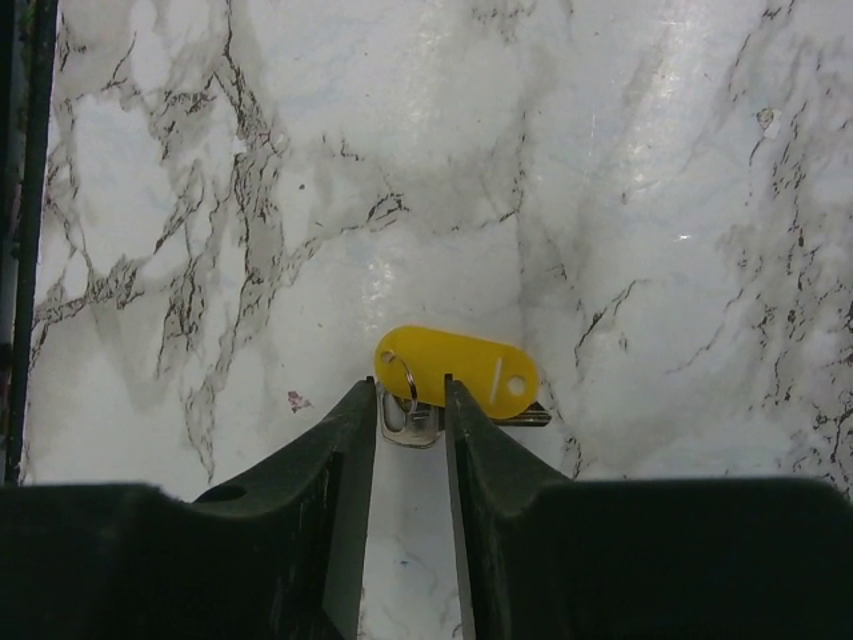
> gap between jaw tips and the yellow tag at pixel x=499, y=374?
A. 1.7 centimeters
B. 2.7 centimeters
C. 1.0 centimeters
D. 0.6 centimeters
B. 2.7 centimeters
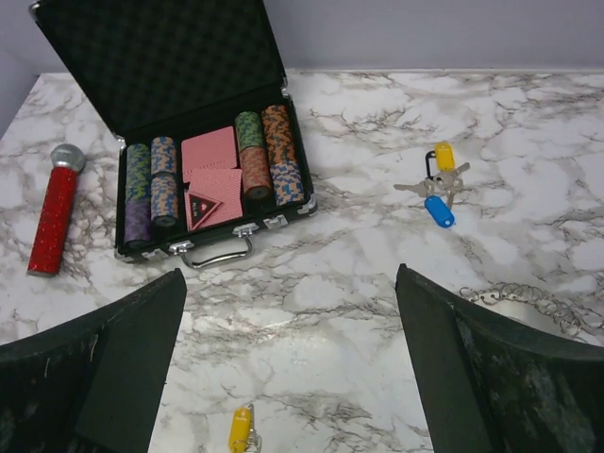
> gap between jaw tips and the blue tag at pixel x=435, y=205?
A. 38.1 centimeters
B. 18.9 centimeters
A. 38.1 centimeters
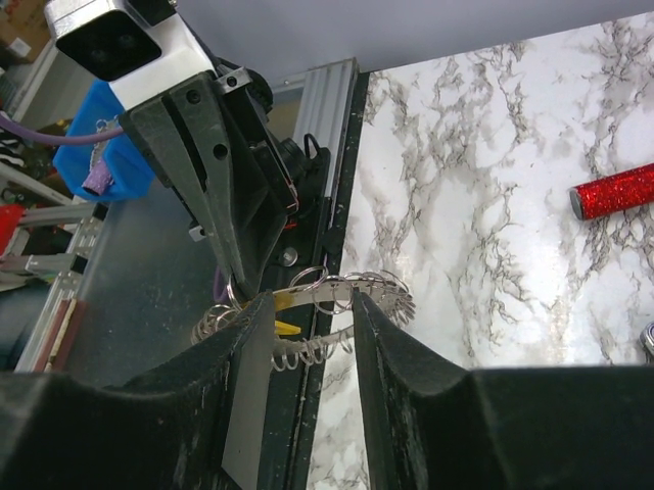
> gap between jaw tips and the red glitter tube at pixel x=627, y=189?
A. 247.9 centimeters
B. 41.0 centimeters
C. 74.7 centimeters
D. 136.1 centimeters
B. 41.0 centimeters
